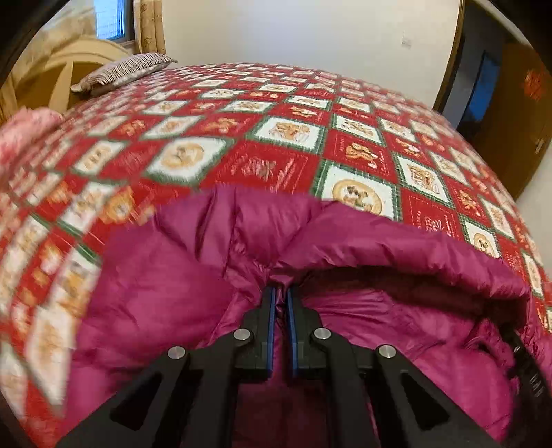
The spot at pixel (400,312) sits 112 mm from the camera.
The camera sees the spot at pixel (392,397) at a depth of 42 mm.
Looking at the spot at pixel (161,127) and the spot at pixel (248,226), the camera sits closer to the spot at pixel (248,226).
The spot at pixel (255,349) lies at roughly 71 mm from the camera.
